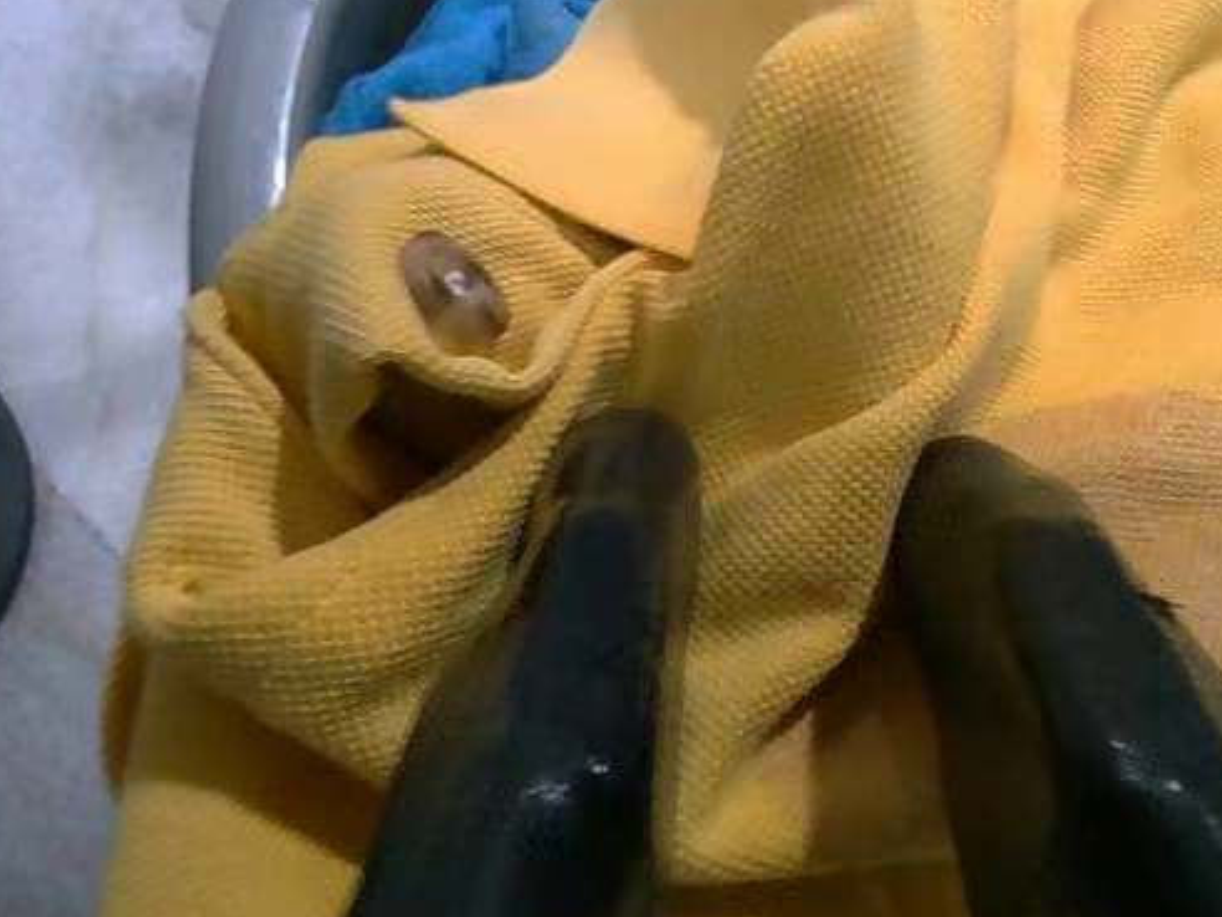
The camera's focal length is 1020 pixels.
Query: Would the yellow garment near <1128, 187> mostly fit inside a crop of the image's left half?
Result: No.
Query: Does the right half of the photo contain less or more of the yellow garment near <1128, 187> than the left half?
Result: More.
